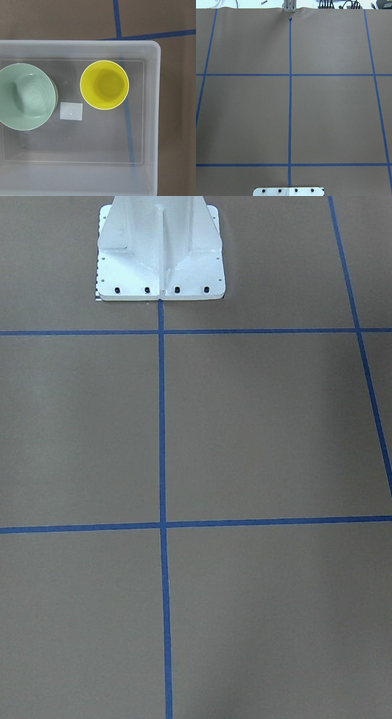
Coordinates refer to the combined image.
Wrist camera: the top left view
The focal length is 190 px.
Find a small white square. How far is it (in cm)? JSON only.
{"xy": [71, 111], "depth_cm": 38.6}
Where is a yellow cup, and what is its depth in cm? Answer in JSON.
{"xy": [105, 84], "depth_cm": 38.0}
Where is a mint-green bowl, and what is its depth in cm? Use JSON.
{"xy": [25, 95], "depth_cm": 38.5}
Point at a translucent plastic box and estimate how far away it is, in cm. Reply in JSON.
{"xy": [153, 122], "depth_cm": 29.8}
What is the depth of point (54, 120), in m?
0.388
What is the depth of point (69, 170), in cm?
37.3
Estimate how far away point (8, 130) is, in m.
0.391
